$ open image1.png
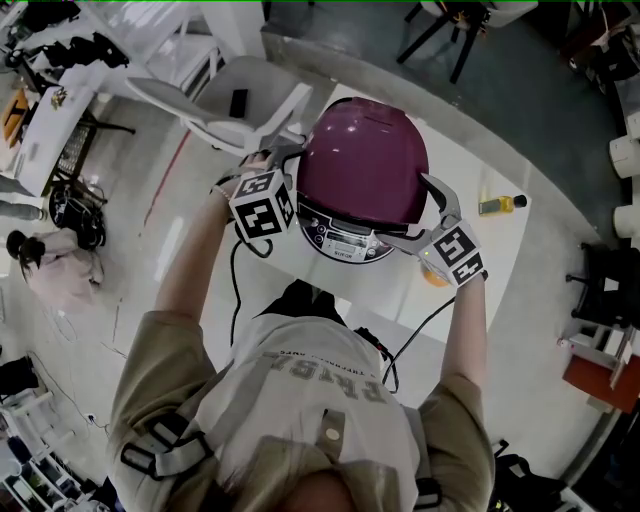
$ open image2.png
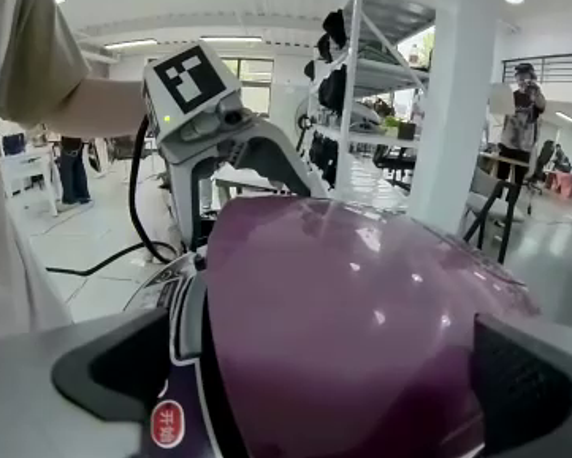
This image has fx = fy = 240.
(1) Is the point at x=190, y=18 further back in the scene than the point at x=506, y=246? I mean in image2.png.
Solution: Yes
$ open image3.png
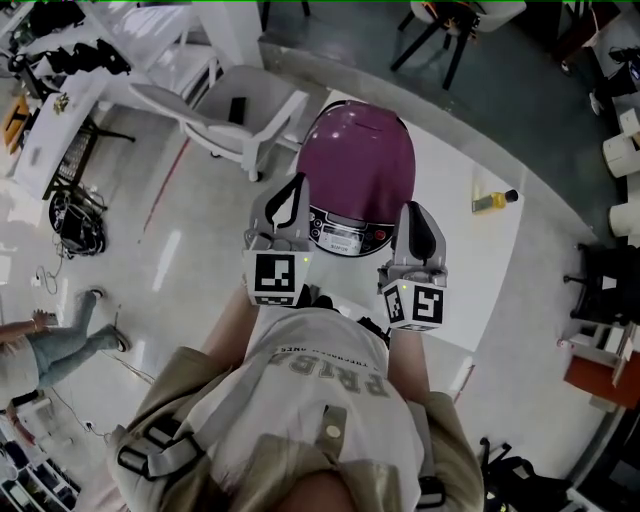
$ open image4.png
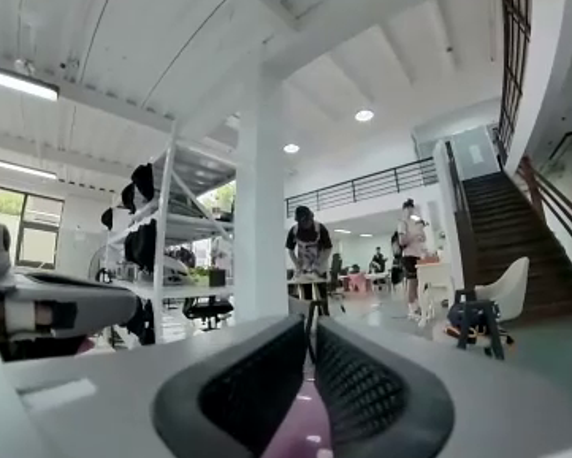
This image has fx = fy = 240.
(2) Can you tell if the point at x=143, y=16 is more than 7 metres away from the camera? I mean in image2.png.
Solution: No
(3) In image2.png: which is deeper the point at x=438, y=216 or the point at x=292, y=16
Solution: The point at x=292, y=16, it's more distant.
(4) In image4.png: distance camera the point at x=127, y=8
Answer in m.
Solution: Estimated at 1.14 metres.
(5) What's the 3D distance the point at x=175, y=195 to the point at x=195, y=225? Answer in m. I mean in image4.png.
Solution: Approximately 0.33 metres.
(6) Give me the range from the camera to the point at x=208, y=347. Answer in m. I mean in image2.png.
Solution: About 0.13 metres from the camera.
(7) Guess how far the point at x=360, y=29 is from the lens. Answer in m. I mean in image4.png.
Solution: Looks like 1.18 metres.
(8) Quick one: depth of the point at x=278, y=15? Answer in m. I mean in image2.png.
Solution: 3.11 metres or so.
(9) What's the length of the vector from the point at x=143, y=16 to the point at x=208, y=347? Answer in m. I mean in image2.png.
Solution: That's roughly 5.28 metres.
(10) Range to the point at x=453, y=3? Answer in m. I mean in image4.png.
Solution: 2.81 metres or so.
